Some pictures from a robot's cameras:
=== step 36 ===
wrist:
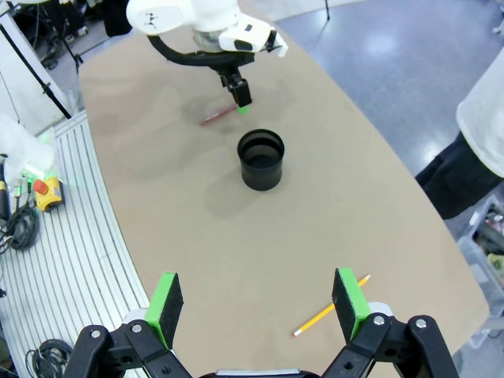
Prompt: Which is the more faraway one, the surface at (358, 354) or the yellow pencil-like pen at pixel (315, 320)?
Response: The yellow pencil-like pen at pixel (315, 320).

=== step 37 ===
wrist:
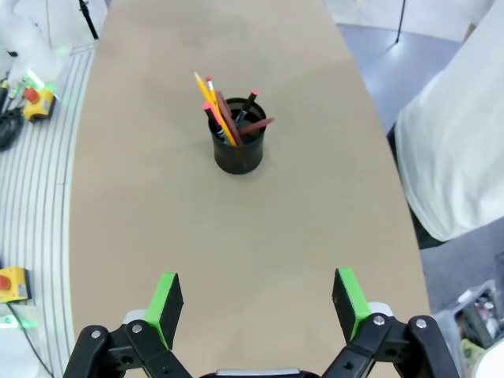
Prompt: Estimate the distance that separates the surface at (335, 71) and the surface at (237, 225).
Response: 388 millimeters.

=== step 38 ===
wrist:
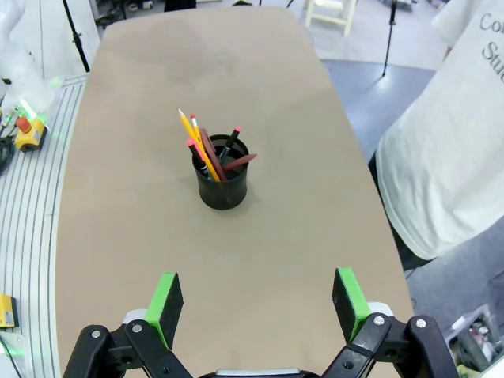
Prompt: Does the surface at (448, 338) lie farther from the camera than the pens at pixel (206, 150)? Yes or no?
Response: Yes.

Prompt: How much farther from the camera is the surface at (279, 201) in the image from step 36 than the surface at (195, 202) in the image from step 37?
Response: 105 millimeters.

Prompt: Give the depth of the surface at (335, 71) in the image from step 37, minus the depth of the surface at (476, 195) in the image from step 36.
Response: -243 millimeters.

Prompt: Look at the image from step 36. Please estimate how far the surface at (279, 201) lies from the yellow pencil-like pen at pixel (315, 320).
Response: 237 millimeters.

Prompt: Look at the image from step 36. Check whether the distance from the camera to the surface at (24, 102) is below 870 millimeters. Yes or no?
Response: No.

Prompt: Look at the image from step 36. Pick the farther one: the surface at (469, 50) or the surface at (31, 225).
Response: The surface at (469, 50).

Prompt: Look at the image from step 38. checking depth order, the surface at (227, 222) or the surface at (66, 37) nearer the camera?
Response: The surface at (227, 222).

